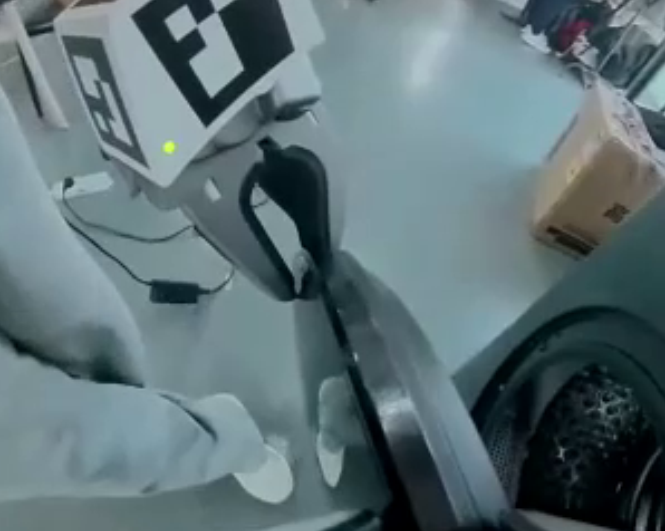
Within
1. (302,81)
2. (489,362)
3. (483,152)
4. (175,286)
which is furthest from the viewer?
(483,152)

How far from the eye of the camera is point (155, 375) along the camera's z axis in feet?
2.706

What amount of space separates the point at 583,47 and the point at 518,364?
3.230m

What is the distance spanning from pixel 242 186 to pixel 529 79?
258.1 centimetres

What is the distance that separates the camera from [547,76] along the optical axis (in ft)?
6.901

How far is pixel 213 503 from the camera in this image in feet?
2.199

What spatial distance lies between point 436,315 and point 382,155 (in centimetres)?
71.0

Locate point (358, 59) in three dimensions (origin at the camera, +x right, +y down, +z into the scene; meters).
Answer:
(0.084, -1.135, 1.818)

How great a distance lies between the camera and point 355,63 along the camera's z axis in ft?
5.832

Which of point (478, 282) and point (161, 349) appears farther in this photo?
point (478, 282)

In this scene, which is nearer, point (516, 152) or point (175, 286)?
point (175, 286)

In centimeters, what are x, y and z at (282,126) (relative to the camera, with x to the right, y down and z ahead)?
(-3.0, -7.8, 19.6)

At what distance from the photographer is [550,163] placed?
1235 millimetres

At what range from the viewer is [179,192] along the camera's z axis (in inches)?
7.26

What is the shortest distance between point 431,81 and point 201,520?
6.843ft

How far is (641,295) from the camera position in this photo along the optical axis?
0.681 feet

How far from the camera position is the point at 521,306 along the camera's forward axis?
0.961 m

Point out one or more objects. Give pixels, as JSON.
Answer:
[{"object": "door", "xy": [393, 378]}]
